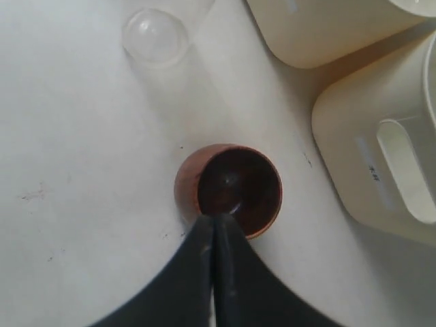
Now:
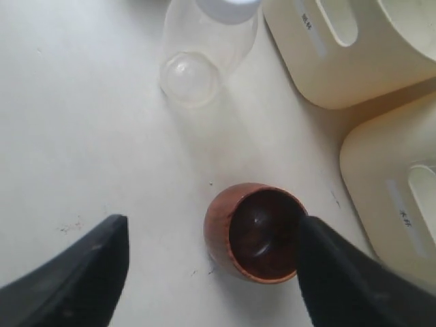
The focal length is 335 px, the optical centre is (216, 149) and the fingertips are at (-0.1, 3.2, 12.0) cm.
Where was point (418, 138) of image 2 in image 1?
[389, 92]
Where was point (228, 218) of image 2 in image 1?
[196, 178]
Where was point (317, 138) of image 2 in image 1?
[288, 99]
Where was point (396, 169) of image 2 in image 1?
[366, 126]
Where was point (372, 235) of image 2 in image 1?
[342, 191]
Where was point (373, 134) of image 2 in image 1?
[344, 92]
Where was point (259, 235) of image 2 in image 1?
[231, 195]
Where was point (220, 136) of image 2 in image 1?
[189, 98]
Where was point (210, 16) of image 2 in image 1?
out of view
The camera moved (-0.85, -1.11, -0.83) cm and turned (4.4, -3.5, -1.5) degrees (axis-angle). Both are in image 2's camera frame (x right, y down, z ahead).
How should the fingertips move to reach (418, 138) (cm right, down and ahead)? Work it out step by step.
Match in image 1: (389, 92)
Lens distortion: small
Corrected for the turn = (389, 92) rotated by (-4.4, 3.5, 1.5) degrees = (415, 122)
Disparity in y = 122 - 138 = -16 px
Pixels from centre = 122 - 149 = -27 px
Depth = (focal length · move down - pixels from centre · move ahead) / disparity = (335 · (-1.11) - (-27) · (-0.83)) / (-16) = (-371.85 - 22.41) / (-16) = -394.26 / (-16) = 24.6 cm
Right of the camera ≈ 14.6 cm
Down from the camera ≈ -0.8 cm
Offset = (right, down, depth) - fingertips = (14.6, -0.8, 24.6) - (-0.1, 3.2, 12.0) = (14.7, -4.0, 12.6) cm
Between the fingers? no
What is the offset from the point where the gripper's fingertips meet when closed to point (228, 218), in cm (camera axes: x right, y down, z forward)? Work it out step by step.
Match in image 1: (196, 178)
Lens distortion: small
Corrected for the turn = (196, 178) rotated by (-4.4, 3.5, 1.5) degrees = (215, 204)
Disparity in y = 204 - 218 = -14 px
Pixels from centre = 204 - 149 = 55 px
Depth = (focal length · move down - pixels from centre · move ahead) / disparity = (335 · (-1.11) - 55 · (-0.83)) / (-14) = (-371.85 - (-45.65)) / (-14) = -326.2 / (-14) = 23.3 cm
Right of the camera = (x - centre x) · depth / focal length = (228 - 216) · 23.3 / 335 = 0.8 cm
Down from the camera = (y - centre y) · depth / focal length = (218 - 149) · 23.3 / 335 = 4.8 cm
Offset = (right, down, depth) - fingertips = (0.8, 4.8, 23.3) - (-0.1, 3.2, 12.0) = (0.9, 1.6, 11.3) cm
Between the fingers? no
